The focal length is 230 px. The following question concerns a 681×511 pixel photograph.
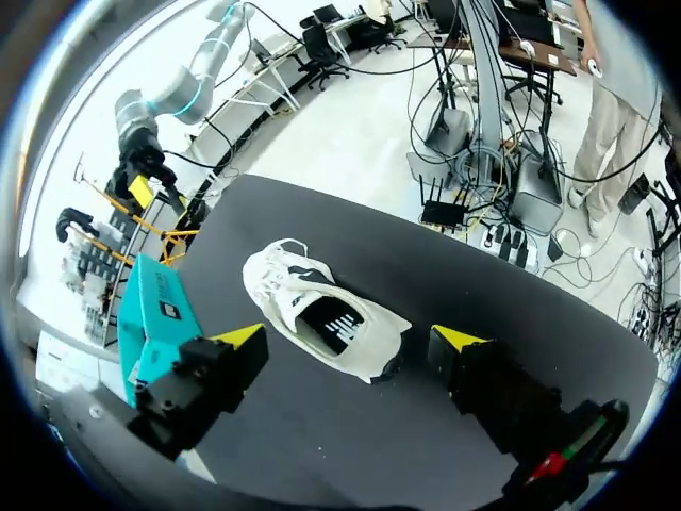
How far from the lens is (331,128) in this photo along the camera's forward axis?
192.6cm

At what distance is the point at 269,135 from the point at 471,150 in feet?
8.185

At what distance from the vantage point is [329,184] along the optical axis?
62.36 inches

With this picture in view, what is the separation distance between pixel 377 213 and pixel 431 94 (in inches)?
79.03

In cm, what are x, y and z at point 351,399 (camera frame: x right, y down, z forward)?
(0.8, 19.4, 24.5)

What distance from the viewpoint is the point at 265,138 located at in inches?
98.27

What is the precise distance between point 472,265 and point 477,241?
2.396ft

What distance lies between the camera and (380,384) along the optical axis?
24.1 centimetres

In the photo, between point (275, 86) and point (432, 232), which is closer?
point (432, 232)

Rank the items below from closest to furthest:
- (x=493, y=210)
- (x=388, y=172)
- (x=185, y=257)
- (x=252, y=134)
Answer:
(x=185, y=257) < (x=493, y=210) < (x=388, y=172) < (x=252, y=134)

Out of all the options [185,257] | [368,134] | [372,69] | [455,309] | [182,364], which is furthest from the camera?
[372,69]

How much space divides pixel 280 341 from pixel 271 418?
0.452ft

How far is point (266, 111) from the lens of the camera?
2786 millimetres

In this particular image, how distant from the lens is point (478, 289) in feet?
0.792

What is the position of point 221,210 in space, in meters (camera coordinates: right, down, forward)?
(-0.373, -0.122, 0.598)

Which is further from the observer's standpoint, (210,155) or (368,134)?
(210,155)

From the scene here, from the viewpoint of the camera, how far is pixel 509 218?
2.652 ft

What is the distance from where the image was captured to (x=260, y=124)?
2.808 m

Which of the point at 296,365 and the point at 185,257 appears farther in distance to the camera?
the point at 185,257

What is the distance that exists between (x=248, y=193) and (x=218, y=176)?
2.757 meters

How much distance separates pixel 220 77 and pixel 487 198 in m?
3.284

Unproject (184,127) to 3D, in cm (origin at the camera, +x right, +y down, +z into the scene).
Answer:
(-202.9, -155.6, 196.1)

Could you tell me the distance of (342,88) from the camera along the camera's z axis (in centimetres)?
228.4
